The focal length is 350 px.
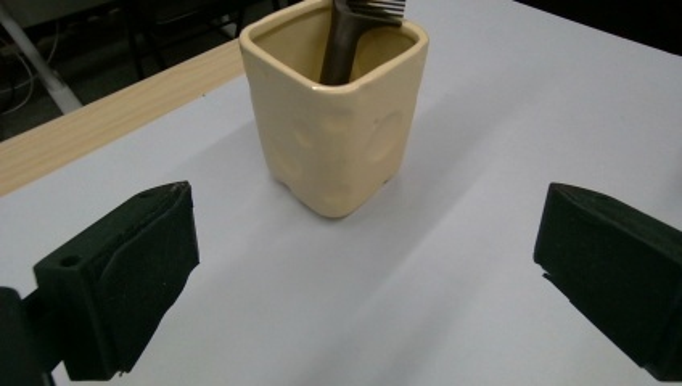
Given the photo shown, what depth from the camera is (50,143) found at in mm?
318

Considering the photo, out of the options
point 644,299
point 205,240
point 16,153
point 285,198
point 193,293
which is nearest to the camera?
point 644,299

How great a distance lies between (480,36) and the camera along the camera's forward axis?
0.402 meters

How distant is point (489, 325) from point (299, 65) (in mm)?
198

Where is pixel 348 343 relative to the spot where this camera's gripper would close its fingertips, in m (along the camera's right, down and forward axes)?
(-0.006, 0.081, 0.082)

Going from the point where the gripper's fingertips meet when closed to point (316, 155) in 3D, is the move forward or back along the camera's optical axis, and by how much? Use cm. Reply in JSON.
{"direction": "forward", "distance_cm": 7.8}

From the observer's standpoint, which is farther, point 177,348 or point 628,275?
point 177,348

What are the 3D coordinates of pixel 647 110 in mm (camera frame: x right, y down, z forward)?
(286, -78, 324)

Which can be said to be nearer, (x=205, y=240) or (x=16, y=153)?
(x=205, y=240)

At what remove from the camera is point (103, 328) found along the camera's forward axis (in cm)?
6.1

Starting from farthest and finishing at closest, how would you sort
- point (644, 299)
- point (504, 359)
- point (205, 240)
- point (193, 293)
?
point (205, 240), point (193, 293), point (504, 359), point (644, 299)

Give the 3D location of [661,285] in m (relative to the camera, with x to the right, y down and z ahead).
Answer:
(0.057, 0.017, 0.062)

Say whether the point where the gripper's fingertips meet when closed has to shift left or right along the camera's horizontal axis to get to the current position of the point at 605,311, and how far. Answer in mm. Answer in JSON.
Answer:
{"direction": "right", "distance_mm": 46}

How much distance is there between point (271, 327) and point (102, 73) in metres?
1.656

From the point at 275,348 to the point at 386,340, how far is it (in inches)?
2.42

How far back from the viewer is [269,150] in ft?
0.761

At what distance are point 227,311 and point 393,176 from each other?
150 mm

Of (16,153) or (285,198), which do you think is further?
(16,153)

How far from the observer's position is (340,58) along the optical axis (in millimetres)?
209

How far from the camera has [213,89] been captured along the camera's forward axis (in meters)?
0.371

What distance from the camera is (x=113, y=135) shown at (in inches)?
12.80

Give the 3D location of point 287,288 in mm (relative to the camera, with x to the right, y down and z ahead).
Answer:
(-33, 58, 213)

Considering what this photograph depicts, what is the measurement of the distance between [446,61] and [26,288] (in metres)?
0.394

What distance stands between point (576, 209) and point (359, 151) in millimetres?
124

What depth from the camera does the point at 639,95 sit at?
0.337 metres

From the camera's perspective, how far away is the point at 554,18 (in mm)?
433

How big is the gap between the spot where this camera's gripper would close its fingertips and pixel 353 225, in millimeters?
131
